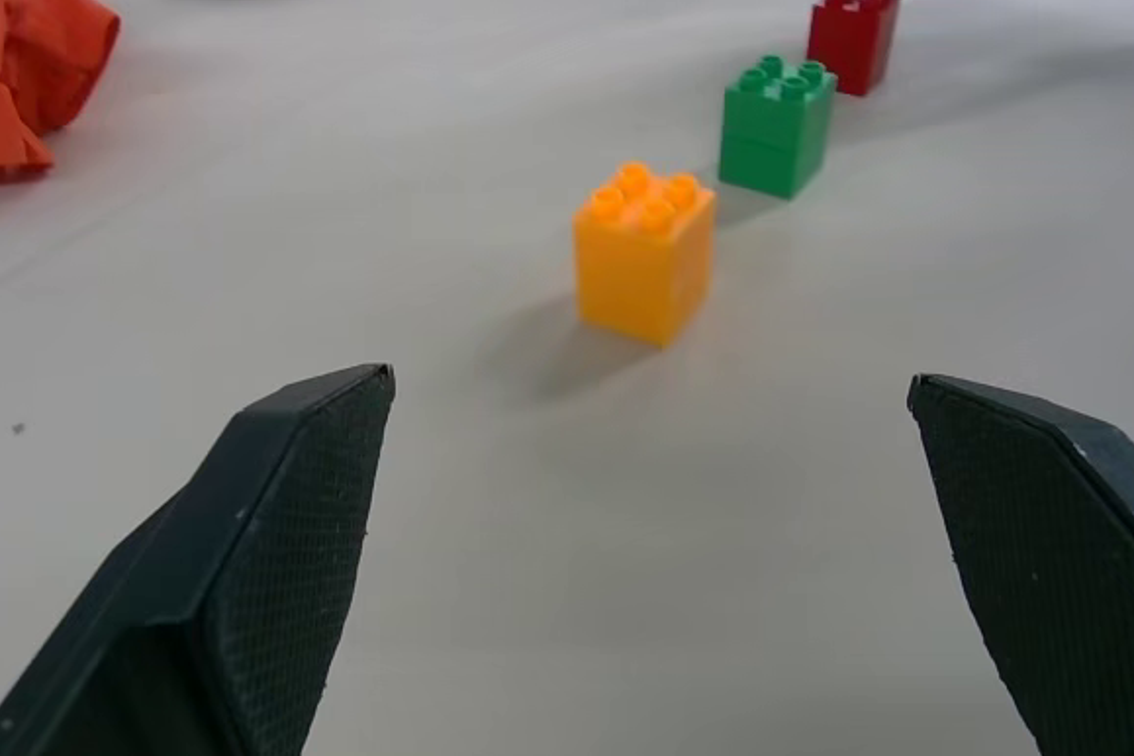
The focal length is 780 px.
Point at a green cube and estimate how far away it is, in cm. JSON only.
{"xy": [776, 130], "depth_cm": 27.9}
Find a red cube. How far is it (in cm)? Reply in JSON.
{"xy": [854, 22], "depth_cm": 34.3}
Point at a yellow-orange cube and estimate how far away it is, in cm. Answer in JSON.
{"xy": [645, 228], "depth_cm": 21.2}
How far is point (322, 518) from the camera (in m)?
0.07
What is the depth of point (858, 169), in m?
0.30
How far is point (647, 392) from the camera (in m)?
0.21
